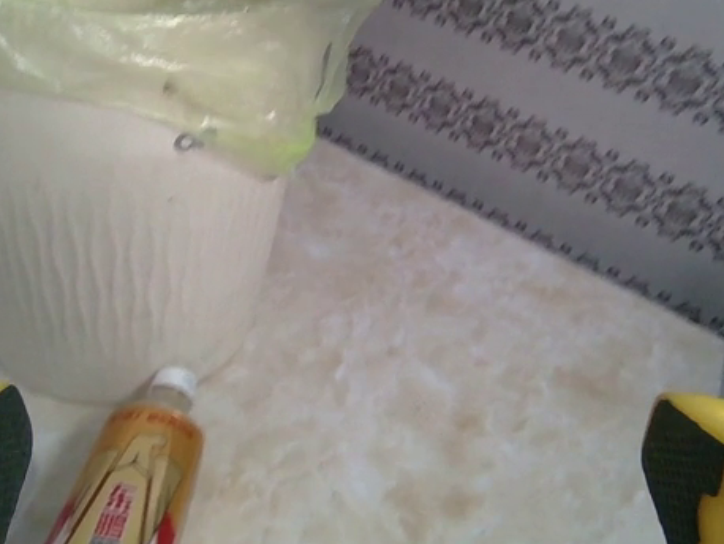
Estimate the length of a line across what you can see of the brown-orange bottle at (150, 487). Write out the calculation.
Physical size ≈ 6.1 cm
Opposite edges: (90, 457), (186, 505)
Size in the image = √((186 − 90)² + (505 − 457)²) = 107 px
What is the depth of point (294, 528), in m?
0.393
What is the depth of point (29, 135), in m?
0.295
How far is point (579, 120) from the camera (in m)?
0.689
